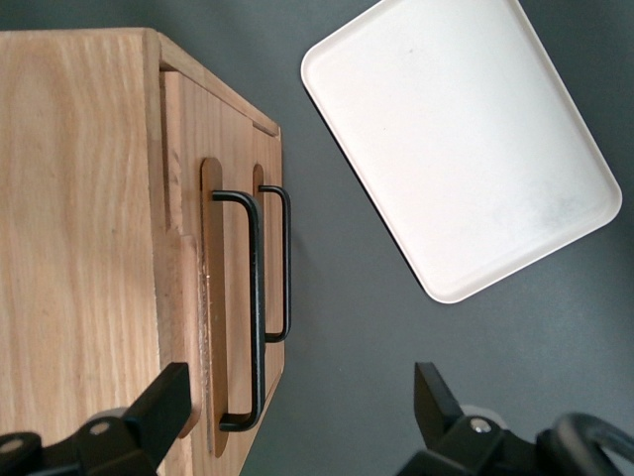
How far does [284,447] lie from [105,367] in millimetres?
449

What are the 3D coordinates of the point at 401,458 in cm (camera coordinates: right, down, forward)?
(11.8, 32.5, 55.8)

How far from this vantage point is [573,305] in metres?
0.500

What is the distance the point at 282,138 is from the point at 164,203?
12.80 inches

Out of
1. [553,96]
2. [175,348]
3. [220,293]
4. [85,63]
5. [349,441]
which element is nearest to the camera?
[85,63]

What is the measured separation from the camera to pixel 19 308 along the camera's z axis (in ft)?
0.696

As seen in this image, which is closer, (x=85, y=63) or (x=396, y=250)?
(x=85, y=63)

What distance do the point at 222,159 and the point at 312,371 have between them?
1.252 ft

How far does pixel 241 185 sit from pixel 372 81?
264mm

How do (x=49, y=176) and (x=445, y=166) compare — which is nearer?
(x=49, y=176)

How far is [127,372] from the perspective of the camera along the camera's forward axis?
0.207 m

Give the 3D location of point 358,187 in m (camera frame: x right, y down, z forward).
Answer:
(0.048, -0.067, 0.510)

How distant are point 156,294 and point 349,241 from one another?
0.346 m

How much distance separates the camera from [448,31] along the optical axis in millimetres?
471

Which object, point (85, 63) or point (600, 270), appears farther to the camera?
point (600, 270)

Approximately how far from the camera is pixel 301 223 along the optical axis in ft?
1.723

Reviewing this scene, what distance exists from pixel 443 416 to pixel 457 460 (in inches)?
0.88

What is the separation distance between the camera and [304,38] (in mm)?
490

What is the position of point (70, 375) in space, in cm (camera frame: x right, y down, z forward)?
(-14.1, 7.7, 21.3)

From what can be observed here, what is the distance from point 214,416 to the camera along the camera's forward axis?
254 mm

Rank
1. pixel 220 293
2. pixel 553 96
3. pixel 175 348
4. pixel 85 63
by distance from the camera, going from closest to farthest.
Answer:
pixel 85 63 → pixel 175 348 → pixel 220 293 → pixel 553 96

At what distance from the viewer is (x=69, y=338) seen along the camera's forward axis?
8.25 inches

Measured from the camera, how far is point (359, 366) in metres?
0.545
